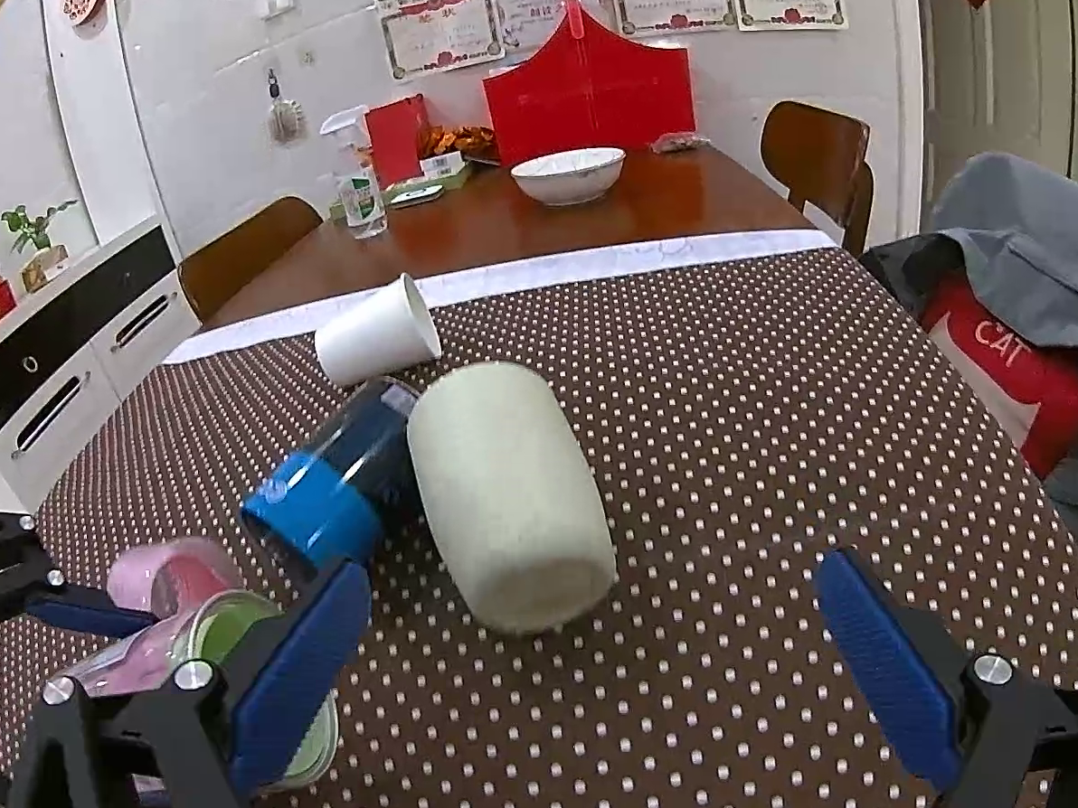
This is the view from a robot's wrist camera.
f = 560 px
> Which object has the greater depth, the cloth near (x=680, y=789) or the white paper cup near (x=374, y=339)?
the white paper cup
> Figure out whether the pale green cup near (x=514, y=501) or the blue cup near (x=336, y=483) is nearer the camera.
the pale green cup
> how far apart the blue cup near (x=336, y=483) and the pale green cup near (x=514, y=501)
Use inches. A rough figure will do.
4 in
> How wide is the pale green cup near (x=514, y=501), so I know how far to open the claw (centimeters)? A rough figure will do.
7 cm
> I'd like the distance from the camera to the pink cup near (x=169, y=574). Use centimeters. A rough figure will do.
20 cm
